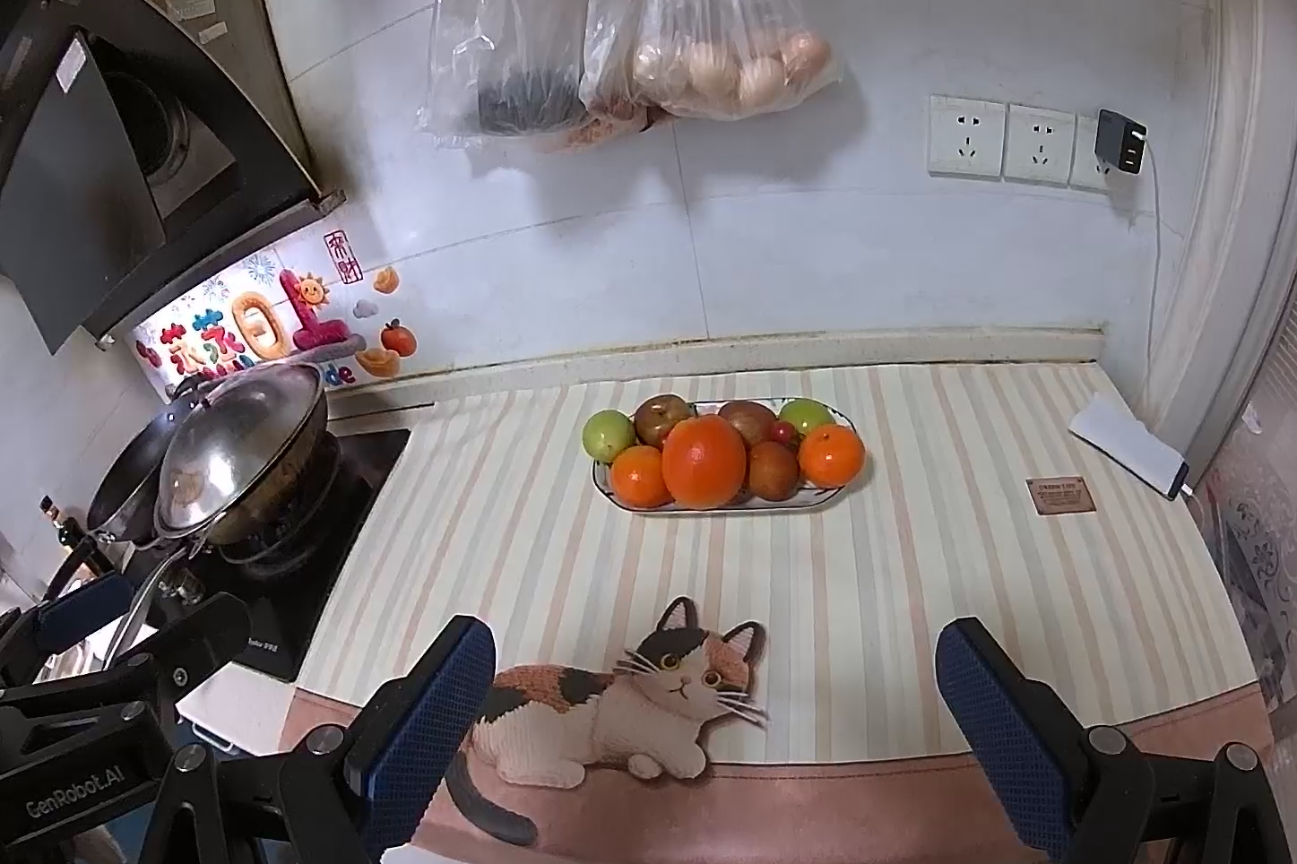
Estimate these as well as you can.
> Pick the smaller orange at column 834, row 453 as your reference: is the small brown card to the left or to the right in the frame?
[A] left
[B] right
[B] right
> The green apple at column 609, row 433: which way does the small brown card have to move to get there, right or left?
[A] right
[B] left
[B] left
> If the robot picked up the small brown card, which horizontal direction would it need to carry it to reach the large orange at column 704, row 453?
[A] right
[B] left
[B] left
